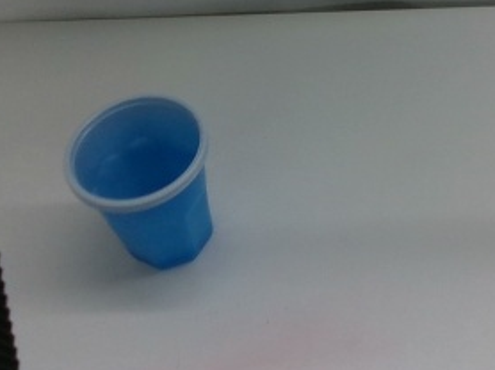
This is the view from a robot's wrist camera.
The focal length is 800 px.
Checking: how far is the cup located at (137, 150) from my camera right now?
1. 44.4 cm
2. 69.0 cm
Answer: 1. 44.4 cm
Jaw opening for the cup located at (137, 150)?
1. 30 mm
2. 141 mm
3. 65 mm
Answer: 3. 65 mm
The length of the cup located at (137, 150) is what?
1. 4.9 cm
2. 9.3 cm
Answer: 2. 9.3 cm
